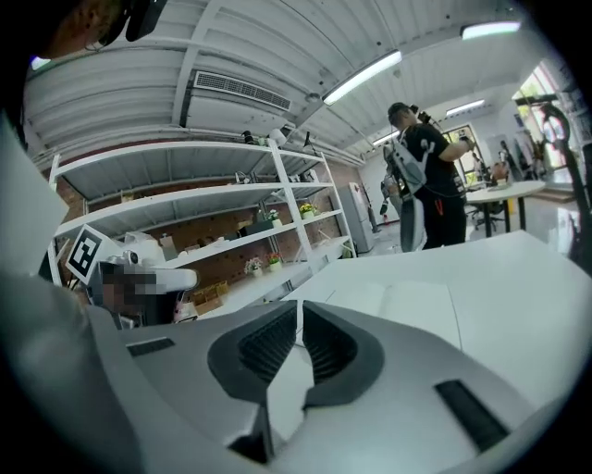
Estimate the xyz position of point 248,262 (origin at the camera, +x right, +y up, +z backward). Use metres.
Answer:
(-0.526, -0.303, -1.418)

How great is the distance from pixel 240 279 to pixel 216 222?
711 mm

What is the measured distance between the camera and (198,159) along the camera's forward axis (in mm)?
1034

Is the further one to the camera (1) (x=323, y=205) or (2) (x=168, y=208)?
(1) (x=323, y=205)

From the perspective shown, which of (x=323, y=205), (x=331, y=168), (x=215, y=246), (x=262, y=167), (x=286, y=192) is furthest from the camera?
(x=331, y=168)

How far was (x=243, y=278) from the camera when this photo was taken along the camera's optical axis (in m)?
1.493

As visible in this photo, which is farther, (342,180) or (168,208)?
(342,180)

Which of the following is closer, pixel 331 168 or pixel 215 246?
pixel 215 246

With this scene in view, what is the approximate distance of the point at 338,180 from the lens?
3.775m

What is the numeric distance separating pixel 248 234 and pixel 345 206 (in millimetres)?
2320

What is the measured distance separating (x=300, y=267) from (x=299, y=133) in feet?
7.479

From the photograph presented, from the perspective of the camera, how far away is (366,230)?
9.133 feet

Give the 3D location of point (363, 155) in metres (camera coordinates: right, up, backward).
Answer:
(2.493, 2.948, -4.618)

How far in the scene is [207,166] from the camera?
3.960ft

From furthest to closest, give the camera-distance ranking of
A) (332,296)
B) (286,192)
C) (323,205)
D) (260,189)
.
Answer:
(323,205), (286,192), (260,189), (332,296)

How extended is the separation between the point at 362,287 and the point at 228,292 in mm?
1199

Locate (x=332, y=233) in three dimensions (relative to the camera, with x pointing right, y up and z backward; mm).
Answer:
(730, 2, -2909)

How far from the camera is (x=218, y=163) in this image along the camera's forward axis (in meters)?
1.242

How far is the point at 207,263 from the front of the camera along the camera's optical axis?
1342 millimetres

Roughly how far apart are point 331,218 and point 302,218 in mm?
1509

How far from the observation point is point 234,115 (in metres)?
1.355

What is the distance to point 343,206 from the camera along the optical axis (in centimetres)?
284.3

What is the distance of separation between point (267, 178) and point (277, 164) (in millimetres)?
734
